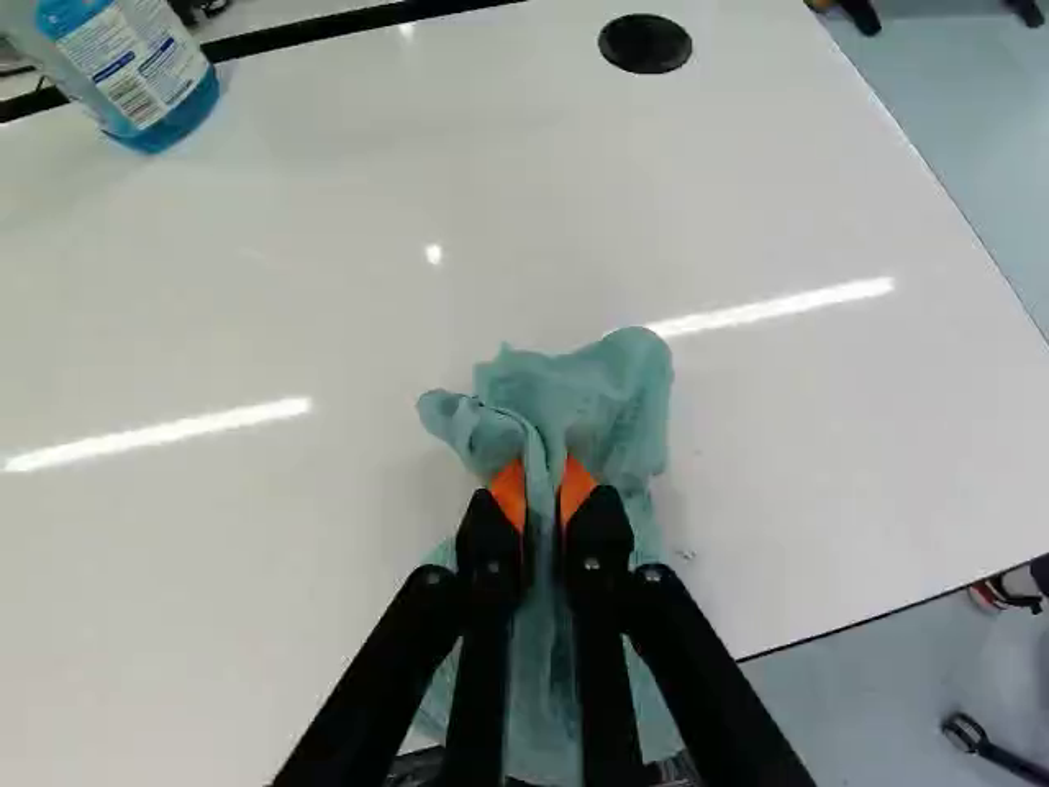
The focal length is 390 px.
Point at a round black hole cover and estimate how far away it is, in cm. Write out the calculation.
Position in the image: (643, 43)
Edges: (597, 44), (692, 44)
Size in the image = 692 − 597 = 95 px
Physical size ≈ 9.2 cm
Depth = focal length × physical size / size in the image = 390 × 9.2 / 95 = 37.8 cm
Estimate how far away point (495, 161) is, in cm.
32.9
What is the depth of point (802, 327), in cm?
28.0
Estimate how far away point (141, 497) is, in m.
0.24
